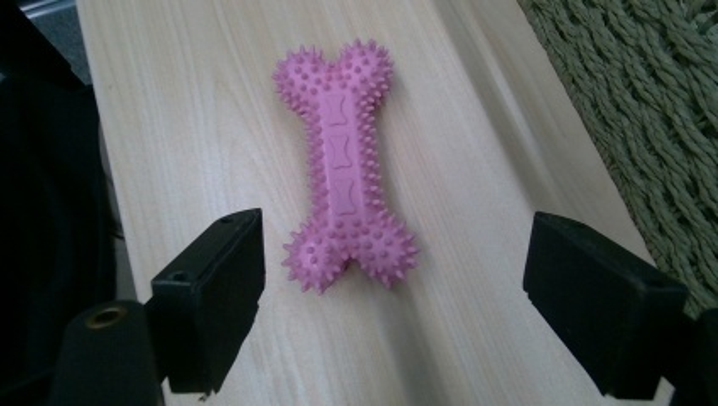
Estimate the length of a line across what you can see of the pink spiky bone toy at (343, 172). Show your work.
Physical size ≈ 9.4 cm
Edge pixels: (335, 61), (350, 259)
Size in the image = √((350 - 335)² + (259 - 61)²) = 199 px
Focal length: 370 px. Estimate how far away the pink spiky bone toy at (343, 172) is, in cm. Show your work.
Distance from the camera = focal length × physical size / size in the image = 370 × 9.4 / 199 = 17.5 cm
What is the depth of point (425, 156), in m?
0.190
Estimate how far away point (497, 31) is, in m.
0.202
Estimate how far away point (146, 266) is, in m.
0.185
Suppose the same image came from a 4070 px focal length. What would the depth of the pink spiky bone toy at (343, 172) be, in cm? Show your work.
Distance from the camera = focal length × physical size / size in the image = 4070 × 9.4 / 199 = 192.3 cm
